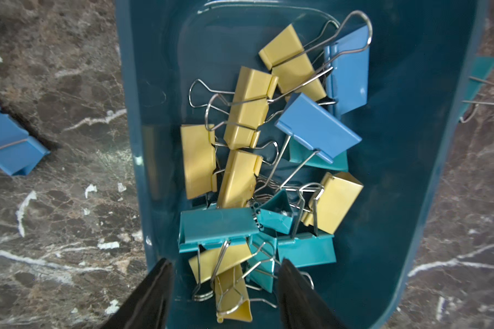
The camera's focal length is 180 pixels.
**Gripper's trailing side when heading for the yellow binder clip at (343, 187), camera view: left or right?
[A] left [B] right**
A

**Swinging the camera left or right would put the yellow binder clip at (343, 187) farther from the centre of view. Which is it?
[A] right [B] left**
B

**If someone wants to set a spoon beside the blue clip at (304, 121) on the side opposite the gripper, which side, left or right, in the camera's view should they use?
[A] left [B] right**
B

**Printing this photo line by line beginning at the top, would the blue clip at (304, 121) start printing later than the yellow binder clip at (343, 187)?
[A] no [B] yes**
A

